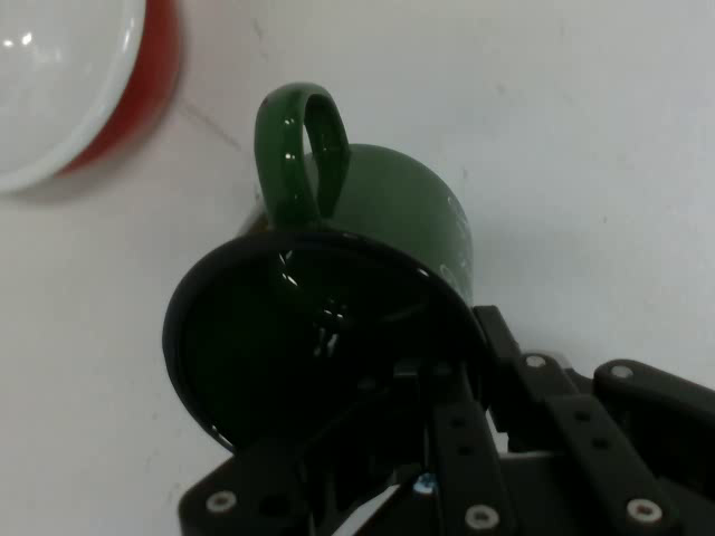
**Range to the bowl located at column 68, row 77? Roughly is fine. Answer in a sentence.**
The camera sees the bowl located at column 68, row 77 at a depth of 14 in.

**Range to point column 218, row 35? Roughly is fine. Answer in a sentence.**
The camera sees point column 218, row 35 at a depth of 13 in.

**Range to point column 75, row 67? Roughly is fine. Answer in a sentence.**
The camera sees point column 75, row 67 at a depth of 14 in.

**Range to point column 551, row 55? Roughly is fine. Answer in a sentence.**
The camera sees point column 551, row 55 at a depth of 11 in.

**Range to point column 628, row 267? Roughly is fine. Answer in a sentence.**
The camera sees point column 628, row 267 at a depth of 11 in.

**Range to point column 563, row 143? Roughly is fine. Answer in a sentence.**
The camera sees point column 563, row 143 at a depth of 11 in.

